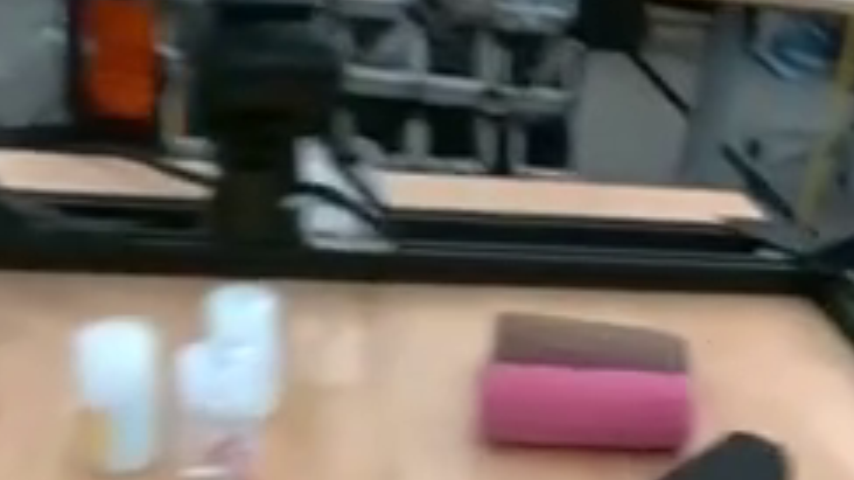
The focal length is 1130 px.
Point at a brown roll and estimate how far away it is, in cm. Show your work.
Position in the image: (533, 338)
Endpoints: (496, 336), (685, 352)
Apparent size = √((685 - 496)² + (352 - 336)²) = 190 px
True size ≈ 9.9 cm
Depth = focal length · true size / apparent size = 1130 · 9.9 / 190 = 58.9 cm
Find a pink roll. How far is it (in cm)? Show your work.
Position in the image: (558, 408)
Endpoints: (479, 403), (689, 413)
Apparent size = √((689 - 479)² + (413 - 403)²) = 210 px
True size ≈ 10.4 cm
Depth = focal length · true size / apparent size = 1130 · 10.4 / 210 = 56.0 cm
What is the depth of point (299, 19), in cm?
62.3
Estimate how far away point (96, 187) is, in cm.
72.8
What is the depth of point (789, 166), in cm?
348.7
